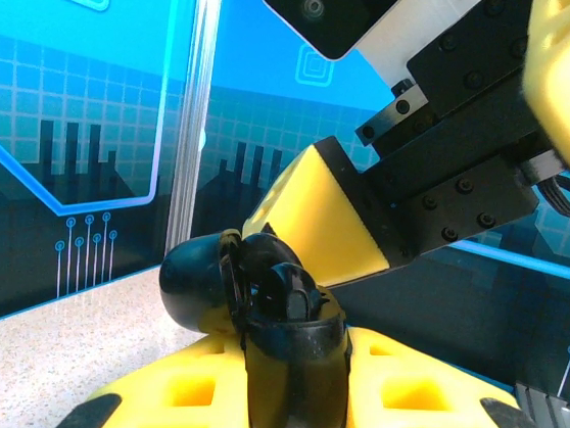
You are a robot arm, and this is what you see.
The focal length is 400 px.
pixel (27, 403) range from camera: 0.45 m.
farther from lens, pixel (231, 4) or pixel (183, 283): Pixel (231, 4).
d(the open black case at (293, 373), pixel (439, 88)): 0.11 m.
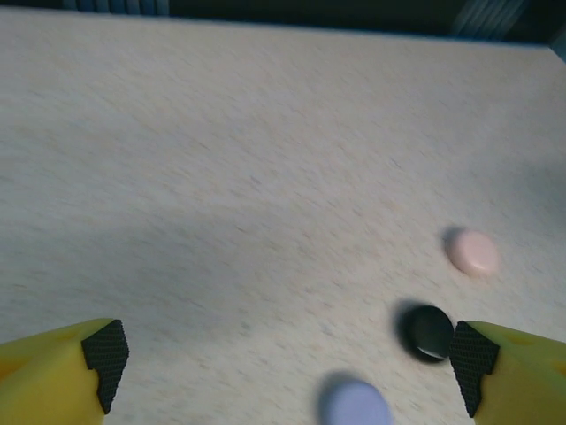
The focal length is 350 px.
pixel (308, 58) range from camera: 0.47 m.
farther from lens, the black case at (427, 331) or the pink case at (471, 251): The pink case.
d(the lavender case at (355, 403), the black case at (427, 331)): 0.08 m.
